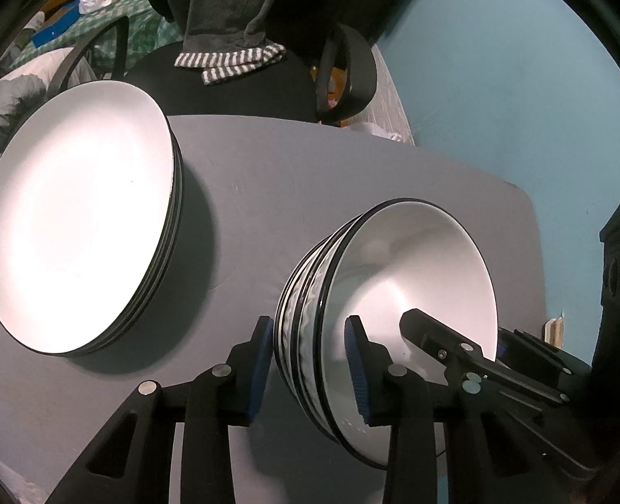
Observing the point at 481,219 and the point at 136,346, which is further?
the point at 481,219

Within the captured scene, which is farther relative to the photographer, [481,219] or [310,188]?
[481,219]

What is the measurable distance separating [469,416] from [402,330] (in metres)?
0.082

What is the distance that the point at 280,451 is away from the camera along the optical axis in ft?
0.451

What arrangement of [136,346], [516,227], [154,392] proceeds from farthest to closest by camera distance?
[516,227] → [136,346] → [154,392]

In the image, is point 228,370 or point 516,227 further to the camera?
point 516,227

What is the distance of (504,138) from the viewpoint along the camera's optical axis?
0.345 m

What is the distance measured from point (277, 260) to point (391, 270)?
0.072 m

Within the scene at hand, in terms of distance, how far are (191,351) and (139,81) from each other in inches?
22.26

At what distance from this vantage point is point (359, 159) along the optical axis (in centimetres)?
19.9

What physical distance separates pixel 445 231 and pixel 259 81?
20.12 inches

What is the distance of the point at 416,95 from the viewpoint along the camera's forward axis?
56.8cm

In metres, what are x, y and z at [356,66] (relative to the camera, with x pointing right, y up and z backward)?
(0.074, 0.293, -0.313)

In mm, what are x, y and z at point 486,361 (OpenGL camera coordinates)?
(74, -45, -79)

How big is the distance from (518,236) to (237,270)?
365 millimetres

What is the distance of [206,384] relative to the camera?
0.067 m

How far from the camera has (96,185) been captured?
12.2 cm

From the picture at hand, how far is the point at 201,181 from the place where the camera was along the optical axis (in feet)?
0.513

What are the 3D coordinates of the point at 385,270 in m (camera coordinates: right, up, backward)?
(0.042, -0.010, -0.135)

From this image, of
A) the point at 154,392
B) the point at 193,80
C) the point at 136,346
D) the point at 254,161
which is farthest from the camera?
the point at 193,80

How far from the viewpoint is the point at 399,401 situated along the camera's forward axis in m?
0.060

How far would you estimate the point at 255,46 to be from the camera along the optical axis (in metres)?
0.420

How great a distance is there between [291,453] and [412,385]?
0.137 m
